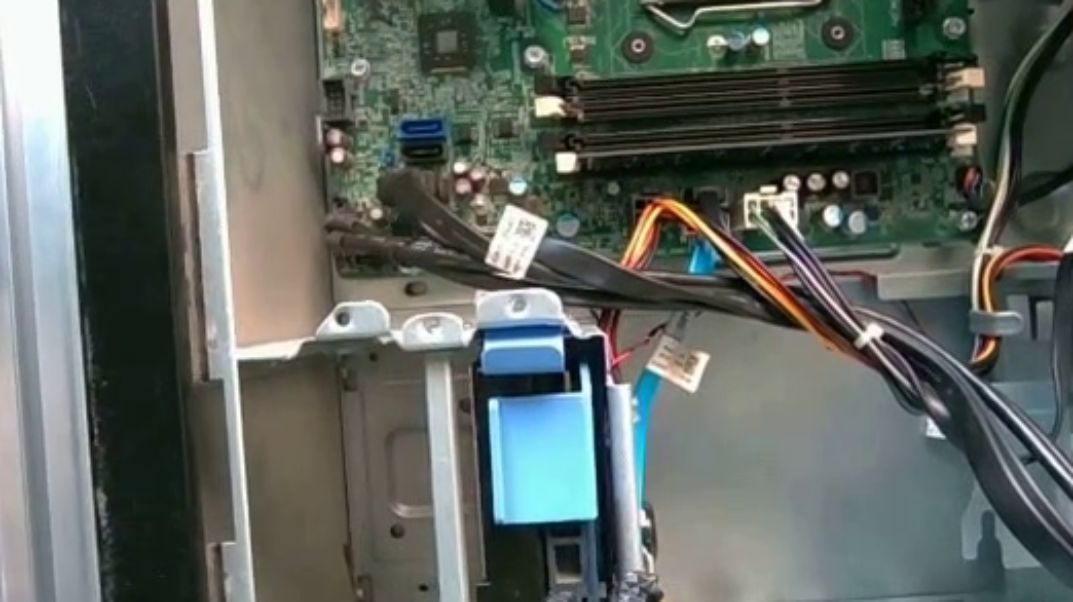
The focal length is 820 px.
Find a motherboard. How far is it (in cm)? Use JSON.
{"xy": [590, 13], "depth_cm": 30.4}
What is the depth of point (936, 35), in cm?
30.1
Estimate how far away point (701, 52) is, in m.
0.303
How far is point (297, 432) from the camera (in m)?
0.266
